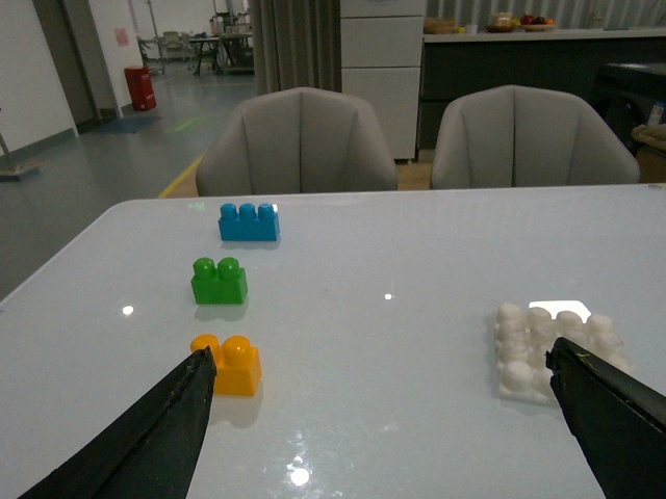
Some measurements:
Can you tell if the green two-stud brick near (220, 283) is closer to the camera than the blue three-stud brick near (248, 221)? yep
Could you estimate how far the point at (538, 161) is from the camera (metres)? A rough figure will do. 1.02
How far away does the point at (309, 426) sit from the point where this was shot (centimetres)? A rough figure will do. 38
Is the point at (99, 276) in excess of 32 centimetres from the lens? yep
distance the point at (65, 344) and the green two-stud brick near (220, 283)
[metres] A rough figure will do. 0.20
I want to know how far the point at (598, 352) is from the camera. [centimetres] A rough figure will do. 42
